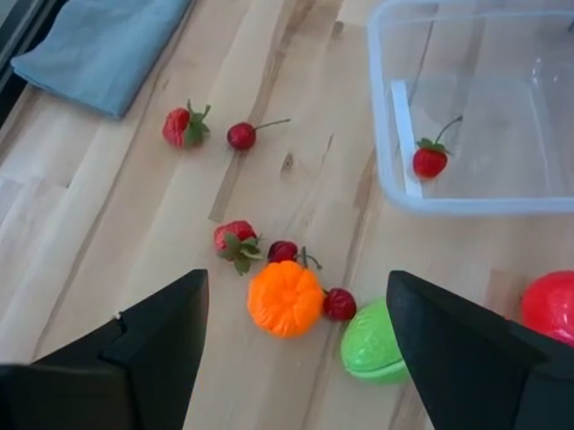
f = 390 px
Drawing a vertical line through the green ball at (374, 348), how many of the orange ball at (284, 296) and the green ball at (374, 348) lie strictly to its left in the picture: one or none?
one
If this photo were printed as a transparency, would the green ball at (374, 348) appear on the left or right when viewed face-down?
left
